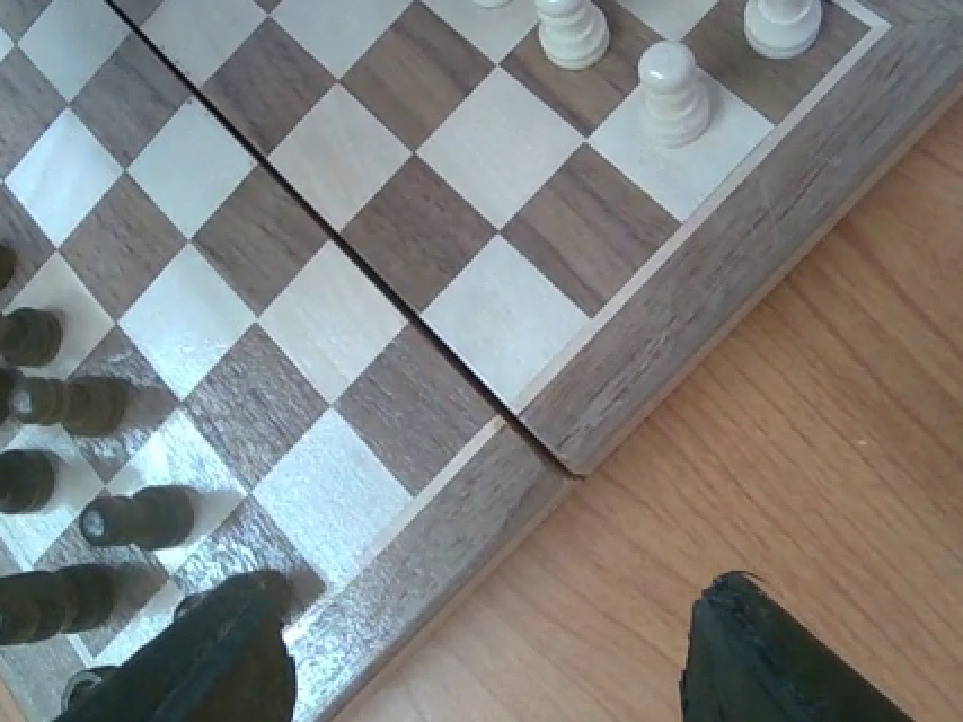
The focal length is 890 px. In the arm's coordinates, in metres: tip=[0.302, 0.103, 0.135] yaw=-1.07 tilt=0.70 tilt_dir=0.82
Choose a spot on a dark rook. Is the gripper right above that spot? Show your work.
Dark rook: at (10, 481)
Spot straight below the gripper: (619, 556)
Offset right in the image ≈ -0.147 m
Offset up in the image ≈ 0.017 m
Image right, in the arm's axes = (cos(yaw), sin(yaw)) = (cos(-1.07), sin(-1.07)) = (0.480, -0.877)
Image up, in the arm's axes = (-sin(yaw), cos(yaw)) = (0.877, 0.480)
Move = offset right × image right + offset up × image up = -0.147 × (0.480, -0.877) + 0.017 × (0.877, 0.480) = (-0.056, 0.137) m
Goal = tip + move = (0.302, 0.103) + (-0.056, 0.137) = (0.246, 0.240) m
Distance to move = √((-0.056)² + 0.137²) = 0.148 m
Lined up (within 0.02 m)? 0.148 ≥ 0.02, so no
